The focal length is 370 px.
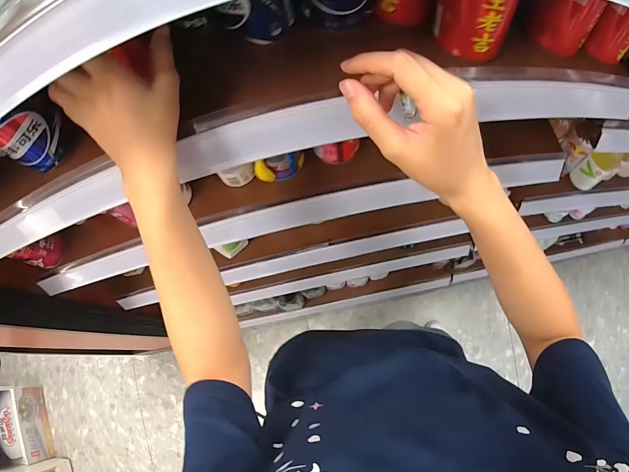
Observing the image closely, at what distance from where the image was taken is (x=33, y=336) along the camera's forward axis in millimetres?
1439

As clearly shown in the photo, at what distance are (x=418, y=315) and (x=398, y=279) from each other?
0.28 metres

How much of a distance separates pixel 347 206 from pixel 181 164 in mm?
245

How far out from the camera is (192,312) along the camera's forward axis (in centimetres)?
29.1

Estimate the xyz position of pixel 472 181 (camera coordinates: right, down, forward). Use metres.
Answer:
(0.107, -0.041, 0.233)

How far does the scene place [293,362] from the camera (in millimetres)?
485

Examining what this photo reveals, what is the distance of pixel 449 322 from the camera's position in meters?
1.40

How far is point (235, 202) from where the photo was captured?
0.54m

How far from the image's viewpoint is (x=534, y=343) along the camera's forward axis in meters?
0.32

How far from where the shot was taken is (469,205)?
0.24 meters

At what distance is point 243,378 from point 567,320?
325 millimetres

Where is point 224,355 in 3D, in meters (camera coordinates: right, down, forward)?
(-0.082, 0.107, 0.311)

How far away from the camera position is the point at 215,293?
0.30 m

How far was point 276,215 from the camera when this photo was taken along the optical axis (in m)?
0.49

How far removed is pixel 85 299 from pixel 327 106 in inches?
28.58

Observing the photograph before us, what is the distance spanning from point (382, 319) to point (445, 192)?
1323mm

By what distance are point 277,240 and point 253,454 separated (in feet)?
1.69

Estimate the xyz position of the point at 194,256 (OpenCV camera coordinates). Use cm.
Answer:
(-9.4, 1.4, 27.8)
